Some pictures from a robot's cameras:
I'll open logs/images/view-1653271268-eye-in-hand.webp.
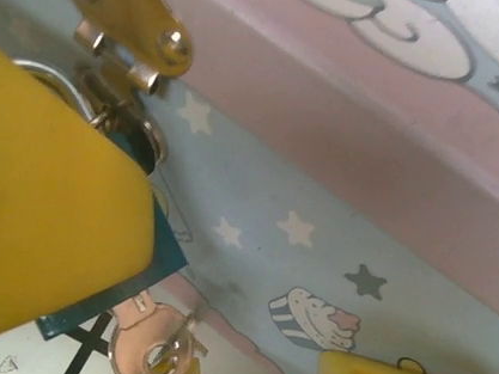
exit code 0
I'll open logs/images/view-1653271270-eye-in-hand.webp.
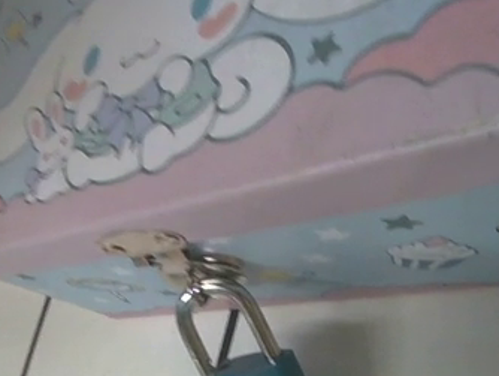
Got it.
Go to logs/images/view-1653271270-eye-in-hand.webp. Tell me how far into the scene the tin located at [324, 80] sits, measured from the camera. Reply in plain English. About 9.8cm from the camera.
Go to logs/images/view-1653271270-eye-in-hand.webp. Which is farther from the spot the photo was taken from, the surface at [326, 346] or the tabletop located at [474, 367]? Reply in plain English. The surface at [326, 346] is the farther one.
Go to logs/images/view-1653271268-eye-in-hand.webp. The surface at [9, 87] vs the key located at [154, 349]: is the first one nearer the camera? yes
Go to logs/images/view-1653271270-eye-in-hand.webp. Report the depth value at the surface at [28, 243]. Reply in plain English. Its depth is about 13.4cm.
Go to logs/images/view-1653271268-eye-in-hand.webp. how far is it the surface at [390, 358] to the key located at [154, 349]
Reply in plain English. roughly 4.4cm
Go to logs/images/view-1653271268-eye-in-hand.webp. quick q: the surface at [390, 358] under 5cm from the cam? no
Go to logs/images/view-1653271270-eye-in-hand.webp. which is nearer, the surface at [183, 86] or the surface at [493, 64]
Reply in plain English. That would be the surface at [493, 64].
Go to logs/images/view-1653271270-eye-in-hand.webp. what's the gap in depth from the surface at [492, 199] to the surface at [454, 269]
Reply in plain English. 3.3cm.
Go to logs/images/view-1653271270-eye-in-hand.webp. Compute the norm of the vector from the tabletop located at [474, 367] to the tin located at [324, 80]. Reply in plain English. 8.1cm or so.
